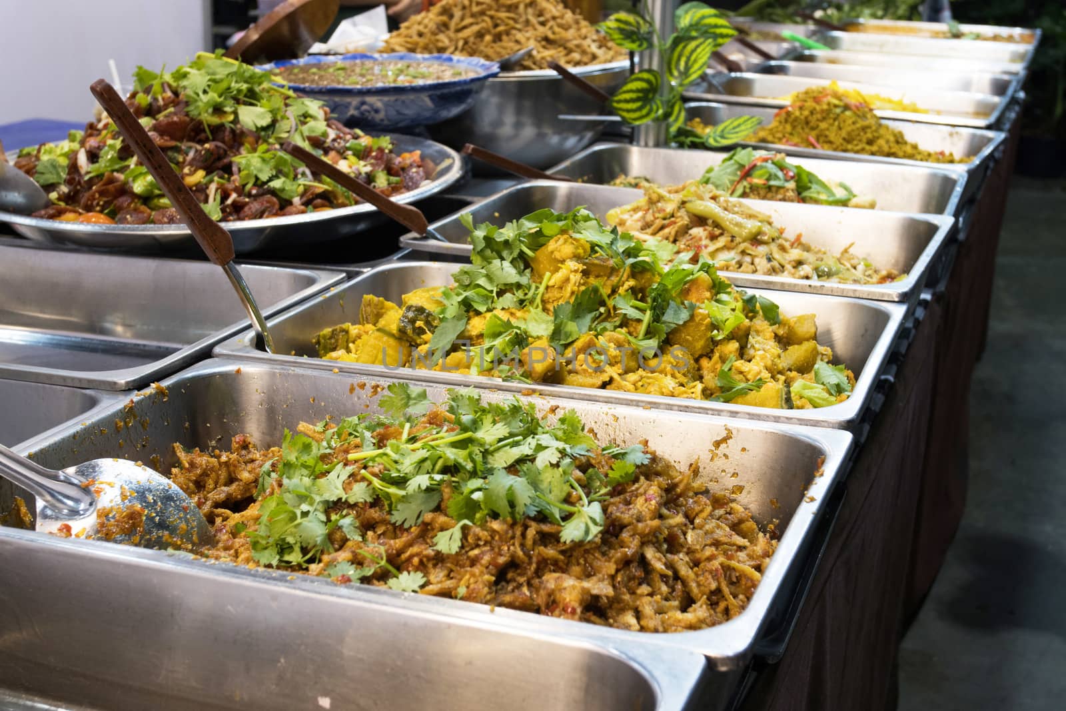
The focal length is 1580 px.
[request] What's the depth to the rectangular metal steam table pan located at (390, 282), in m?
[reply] around 1.375 metres
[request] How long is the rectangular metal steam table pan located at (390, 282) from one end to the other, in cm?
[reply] around 53.8 centimetres
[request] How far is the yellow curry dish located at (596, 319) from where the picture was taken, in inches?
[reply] around 47.7 inches
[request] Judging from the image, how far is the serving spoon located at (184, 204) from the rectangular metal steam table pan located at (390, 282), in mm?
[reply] around 238 millimetres
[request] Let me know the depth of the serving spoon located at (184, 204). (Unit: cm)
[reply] around 118.9 centimetres
